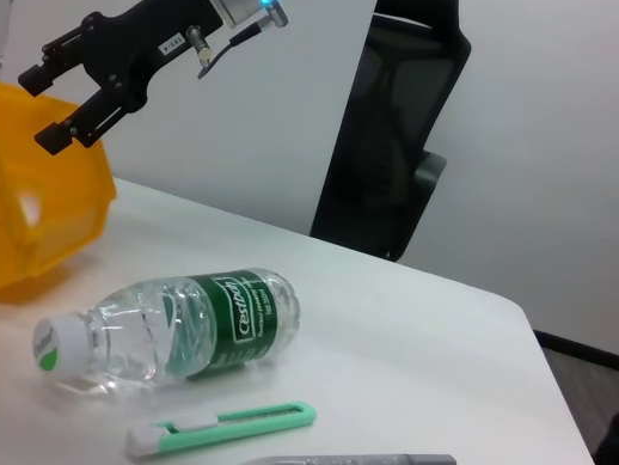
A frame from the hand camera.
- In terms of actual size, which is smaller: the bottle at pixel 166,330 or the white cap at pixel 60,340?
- the white cap
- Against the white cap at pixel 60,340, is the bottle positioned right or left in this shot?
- right
